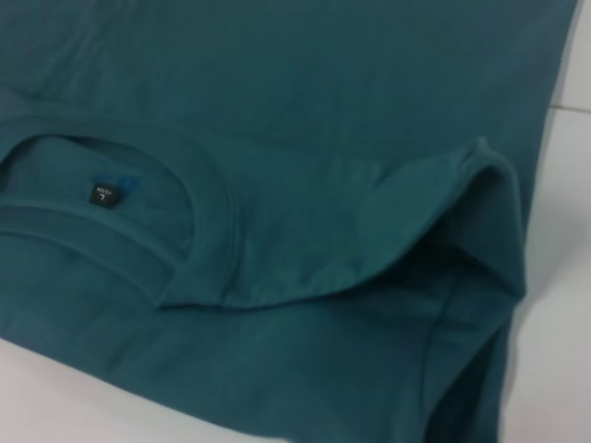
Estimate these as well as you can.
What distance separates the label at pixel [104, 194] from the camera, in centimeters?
36.1 cm
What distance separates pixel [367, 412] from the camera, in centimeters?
25.1 cm
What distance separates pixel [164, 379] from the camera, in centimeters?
27.9 cm
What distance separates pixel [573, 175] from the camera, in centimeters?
30.7 cm
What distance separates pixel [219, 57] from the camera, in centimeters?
41.6 cm
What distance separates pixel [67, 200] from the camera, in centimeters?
36.5 cm
